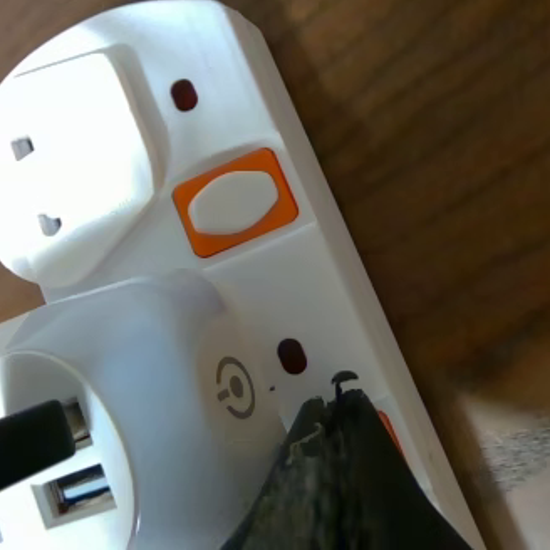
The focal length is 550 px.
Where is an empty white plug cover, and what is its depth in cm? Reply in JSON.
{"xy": [69, 155], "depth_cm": 11.2}
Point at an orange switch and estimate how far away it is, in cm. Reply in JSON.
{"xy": [232, 205], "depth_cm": 10.5}
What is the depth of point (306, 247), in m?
0.104
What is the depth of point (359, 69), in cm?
11.9
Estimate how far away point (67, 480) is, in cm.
8.0
